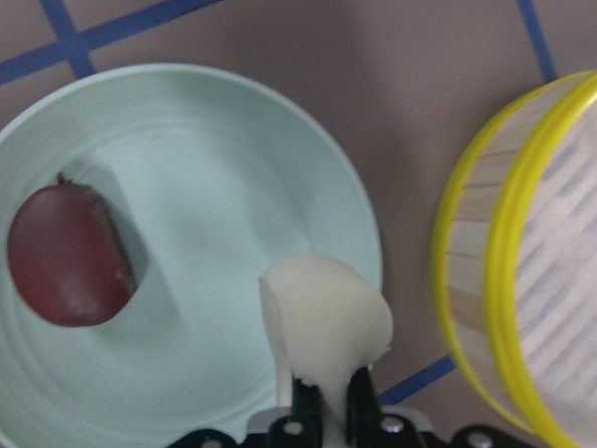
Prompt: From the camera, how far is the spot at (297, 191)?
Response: 24.1cm

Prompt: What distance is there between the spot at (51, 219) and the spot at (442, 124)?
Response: 20.5cm

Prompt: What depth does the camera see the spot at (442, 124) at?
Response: 26.5cm

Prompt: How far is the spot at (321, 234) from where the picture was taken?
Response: 24.5cm

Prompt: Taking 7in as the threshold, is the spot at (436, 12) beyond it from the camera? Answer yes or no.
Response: yes

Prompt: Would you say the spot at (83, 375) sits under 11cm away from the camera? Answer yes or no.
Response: no

